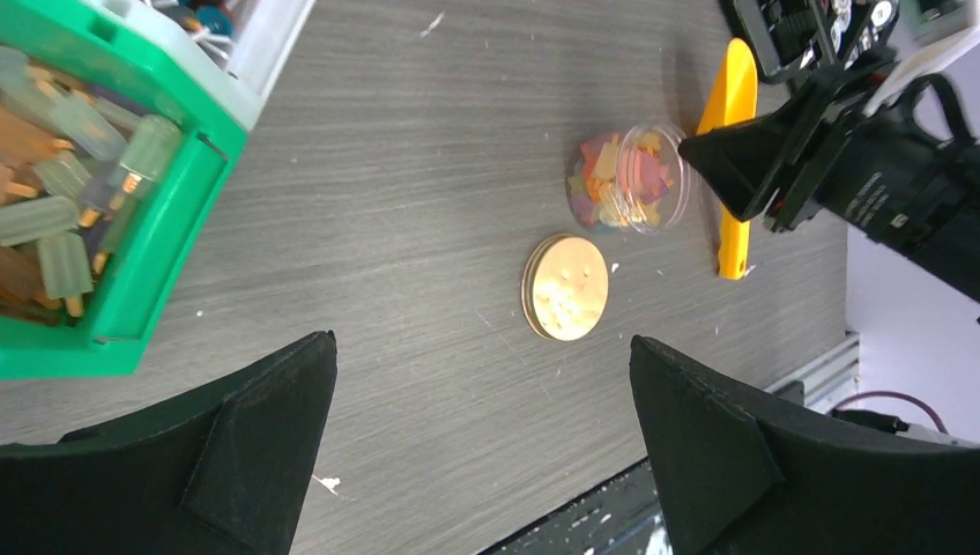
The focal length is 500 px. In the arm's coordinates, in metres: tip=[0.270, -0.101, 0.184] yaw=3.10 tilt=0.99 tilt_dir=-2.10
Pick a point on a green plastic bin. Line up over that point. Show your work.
Green plastic bin: at (76, 37)
Spot straight below the gripper: (314, 302)
Error right in the picture ≈ -0.099 m
Error up in the picture ≈ 0.098 m
Picture right, in the arm's axes = (cos(yaw), sin(yaw)) = (cos(3.10), sin(3.10)) = (-0.999, 0.042)
Picture up, in the arm's axes = (-sin(yaw), cos(yaw)) = (-0.042, -0.999)
Move = error right × picture right + error up × picture up = -0.099 × (-0.999, 0.042) + 0.098 × (-0.042, -0.999) = (0.095, -0.102) m
New position = tip + move = (0.270, -0.101) + (0.095, -0.102) = (0.365, -0.203) m
Distance to move = √(0.095² + (-0.102)²) = 0.139 m
Lined up already (within 0.02 m)? 0.139 ≥ 0.02, so no
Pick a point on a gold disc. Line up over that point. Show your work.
Gold disc: at (566, 276)
Spot straight below the gripper: (314, 302)
Error right in the picture ≈ 0.190 m
Error up in the picture ≈ 0.012 m
Picture right, in the arm's axes = (cos(yaw), sin(yaw)) = (cos(3.10), sin(3.10)) = (-0.999, 0.042)
Picture up, in the arm's axes = (-sin(yaw), cos(yaw)) = (-0.042, -0.999)
Move = error right × picture right + error up × picture up = 0.190 × (-0.999, 0.042) + 0.012 × (-0.042, -0.999) = (-0.190, -0.004) m
New position = tip + move = (0.270, -0.101) + (-0.190, -0.004) = (0.080, -0.105) m
Distance to move = √((-0.190)² + (-0.004)²) = 0.190 m
Lined up already (within 0.02 m)? 0.190 ≥ 0.02, so no
